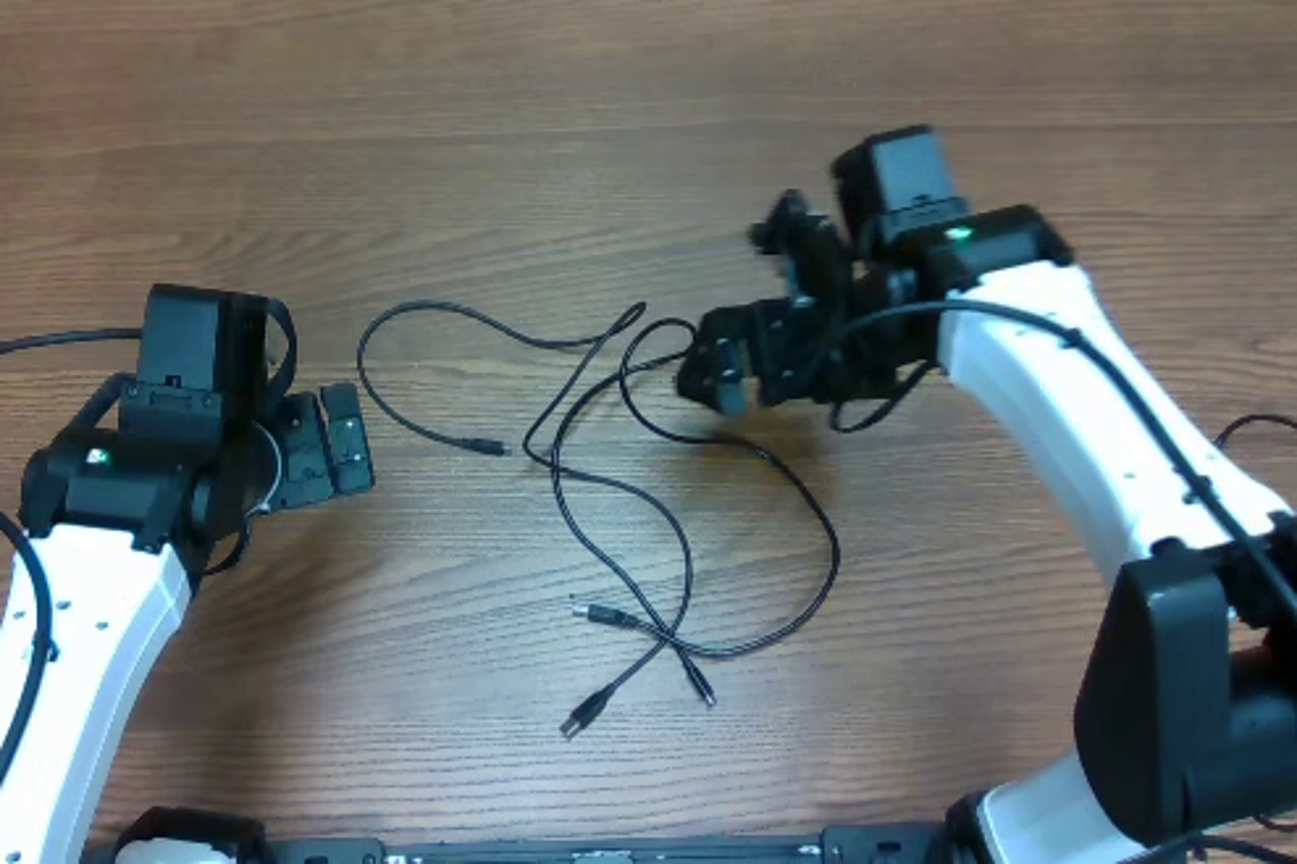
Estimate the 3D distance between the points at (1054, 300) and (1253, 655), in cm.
17.2
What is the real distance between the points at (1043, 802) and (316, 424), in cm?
43.8
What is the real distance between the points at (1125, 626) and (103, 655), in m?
0.391
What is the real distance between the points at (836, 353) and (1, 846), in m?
0.509
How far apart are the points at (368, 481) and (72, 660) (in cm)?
26.9
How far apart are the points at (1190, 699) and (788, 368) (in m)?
0.345
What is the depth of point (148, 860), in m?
0.641
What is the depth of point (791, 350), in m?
0.750
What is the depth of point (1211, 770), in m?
0.448
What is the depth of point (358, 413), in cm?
72.5
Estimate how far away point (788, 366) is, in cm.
74.6
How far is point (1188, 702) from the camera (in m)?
0.435
